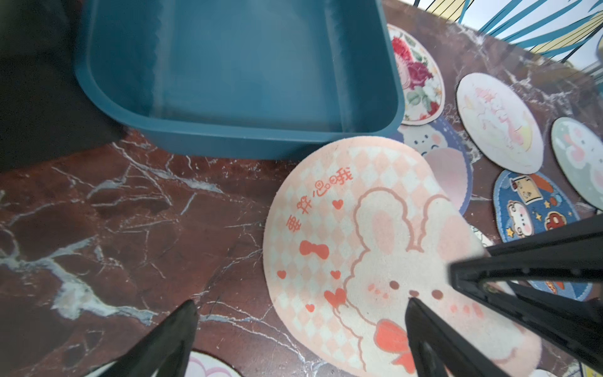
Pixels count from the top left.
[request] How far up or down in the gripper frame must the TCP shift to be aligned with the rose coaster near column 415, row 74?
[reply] In gripper coordinates, the vertical delta from the gripper's pointing axis to the rose coaster near column 415, row 74 is 8.6 cm up.
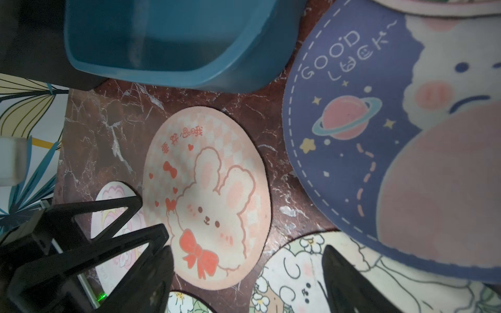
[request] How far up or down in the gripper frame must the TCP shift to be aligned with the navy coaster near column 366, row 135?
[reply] In gripper coordinates, the vertical delta from the gripper's pointing axis to the navy coaster near column 366, row 135 is 4.7 cm up.
